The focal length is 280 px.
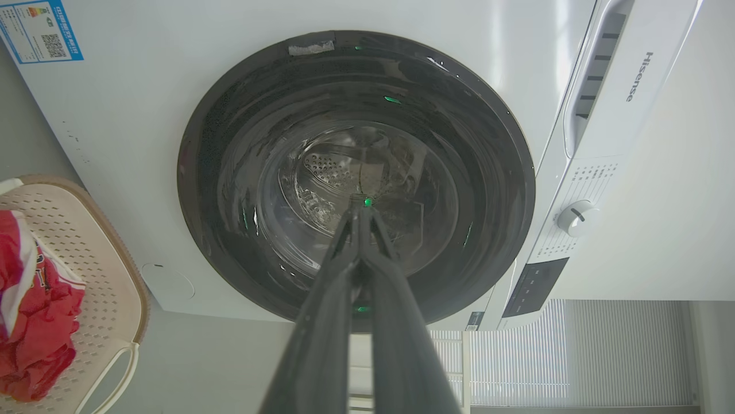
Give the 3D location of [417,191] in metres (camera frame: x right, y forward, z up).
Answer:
(0.079, 0.439, 0.012)

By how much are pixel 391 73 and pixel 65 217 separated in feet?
1.511

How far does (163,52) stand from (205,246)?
0.278 meters

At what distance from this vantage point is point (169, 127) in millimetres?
384

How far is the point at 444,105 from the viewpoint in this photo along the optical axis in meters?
0.323

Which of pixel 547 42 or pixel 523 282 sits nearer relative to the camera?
pixel 547 42

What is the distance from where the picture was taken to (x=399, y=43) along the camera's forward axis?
298 mm

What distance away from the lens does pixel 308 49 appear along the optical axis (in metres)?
0.296

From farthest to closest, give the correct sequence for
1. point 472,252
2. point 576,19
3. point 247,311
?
1. point 247,311
2. point 472,252
3. point 576,19

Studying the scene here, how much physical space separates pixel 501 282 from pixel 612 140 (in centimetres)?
28.7

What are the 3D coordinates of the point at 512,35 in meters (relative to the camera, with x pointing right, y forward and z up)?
(0.162, 0.304, 0.181)

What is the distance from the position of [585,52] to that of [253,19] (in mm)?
391

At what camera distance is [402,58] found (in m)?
0.296

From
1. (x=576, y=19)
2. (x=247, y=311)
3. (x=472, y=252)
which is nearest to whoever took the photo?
(x=576, y=19)

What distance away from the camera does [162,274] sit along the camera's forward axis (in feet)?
1.793

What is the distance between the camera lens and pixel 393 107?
1.099ft

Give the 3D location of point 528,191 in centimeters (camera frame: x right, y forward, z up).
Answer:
(21.7, 37.3, 1.0)

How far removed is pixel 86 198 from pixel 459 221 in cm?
51.0

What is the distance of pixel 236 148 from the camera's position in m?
0.366

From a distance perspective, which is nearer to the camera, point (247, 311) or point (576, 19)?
point (576, 19)

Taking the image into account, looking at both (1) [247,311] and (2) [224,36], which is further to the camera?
(1) [247,311]

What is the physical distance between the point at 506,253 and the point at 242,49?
1.480 feet

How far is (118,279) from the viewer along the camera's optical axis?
41.7 centimetres
